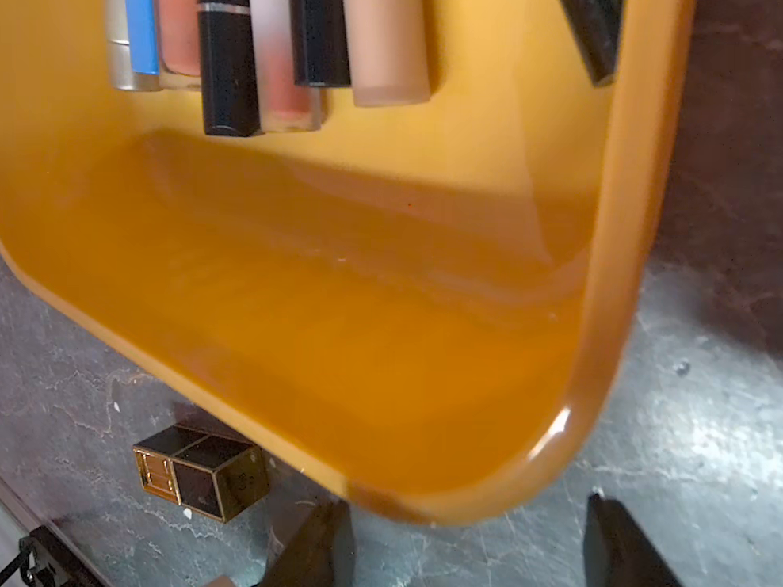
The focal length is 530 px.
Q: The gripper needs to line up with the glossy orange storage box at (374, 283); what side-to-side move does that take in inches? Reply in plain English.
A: Roughly 1.2 inches to the left.
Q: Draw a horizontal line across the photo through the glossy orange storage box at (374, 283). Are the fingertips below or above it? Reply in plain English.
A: In the photo, the fingertips are below the glossy orange storage box at (374, 283).
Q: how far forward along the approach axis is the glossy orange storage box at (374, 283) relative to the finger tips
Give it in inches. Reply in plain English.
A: Still 3.3 inches.
